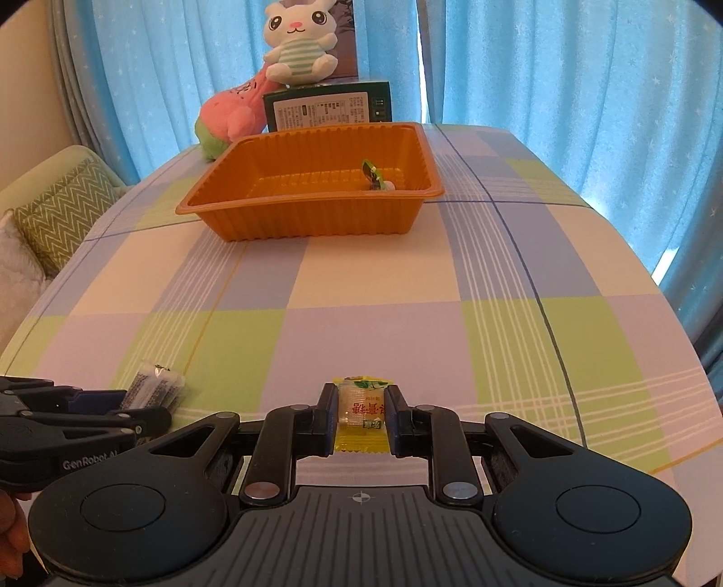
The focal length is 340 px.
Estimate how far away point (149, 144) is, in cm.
103.0
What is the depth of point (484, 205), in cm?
38.2
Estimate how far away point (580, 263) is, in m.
0.298
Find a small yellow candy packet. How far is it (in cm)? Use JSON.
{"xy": [361, 417], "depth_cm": 12.3}
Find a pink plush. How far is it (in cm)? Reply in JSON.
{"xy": [230, 113], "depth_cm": 51.1}
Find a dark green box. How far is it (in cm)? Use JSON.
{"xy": [327, 105], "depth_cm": 46.0}
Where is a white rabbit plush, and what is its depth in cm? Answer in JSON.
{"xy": [300, 45], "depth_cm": 41.0}
